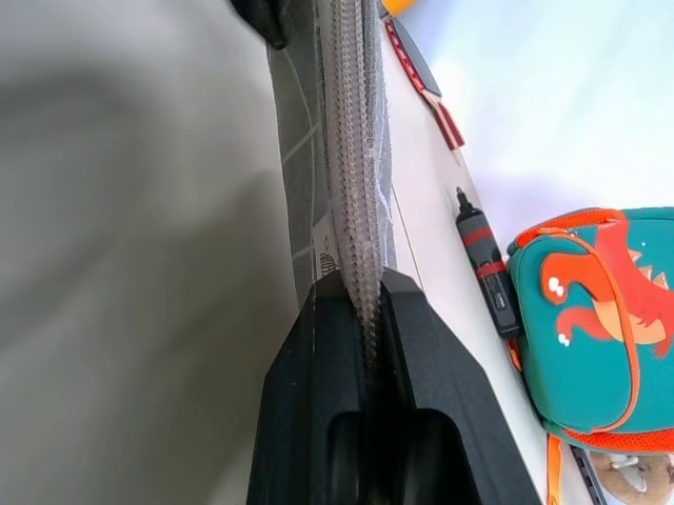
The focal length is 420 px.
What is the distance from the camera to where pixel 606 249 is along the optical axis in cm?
41.6

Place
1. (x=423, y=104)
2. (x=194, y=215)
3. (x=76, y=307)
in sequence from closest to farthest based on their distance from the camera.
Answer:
1. (x=76, y=307)
2. (x=194, y=215)
3. (x=423, y=104)

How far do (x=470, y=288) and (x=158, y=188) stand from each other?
358 millimetres

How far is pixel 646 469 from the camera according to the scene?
0.462 metres

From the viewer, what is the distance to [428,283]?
321 millimetres

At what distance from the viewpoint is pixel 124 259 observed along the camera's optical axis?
121 millimetres

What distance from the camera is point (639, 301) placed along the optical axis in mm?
404

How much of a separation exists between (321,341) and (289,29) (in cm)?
9.7

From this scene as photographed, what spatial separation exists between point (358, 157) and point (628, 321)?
44.2 cm

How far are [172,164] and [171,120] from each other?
0.071ft

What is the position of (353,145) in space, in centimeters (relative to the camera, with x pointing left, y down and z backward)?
(-0.4, -1.8, -7.1)

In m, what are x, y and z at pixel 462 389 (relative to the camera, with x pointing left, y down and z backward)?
(-0.020, 0.020, -0.061)

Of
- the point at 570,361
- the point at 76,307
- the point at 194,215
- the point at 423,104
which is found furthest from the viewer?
the point at 423,104

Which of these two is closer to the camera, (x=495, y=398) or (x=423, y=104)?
(x=495, y=398)

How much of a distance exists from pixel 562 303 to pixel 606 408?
0.113 metres

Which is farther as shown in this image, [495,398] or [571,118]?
[571,118]

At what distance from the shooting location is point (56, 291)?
102 mm

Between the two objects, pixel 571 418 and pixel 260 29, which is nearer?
pixel 260 29

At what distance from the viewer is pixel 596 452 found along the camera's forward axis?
18.89 inches

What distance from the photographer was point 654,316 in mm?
401

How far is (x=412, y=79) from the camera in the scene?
1.844 ft

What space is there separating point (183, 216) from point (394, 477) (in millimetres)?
112

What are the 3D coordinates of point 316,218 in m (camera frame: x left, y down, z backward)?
(0.003, -0.007, -0.092)
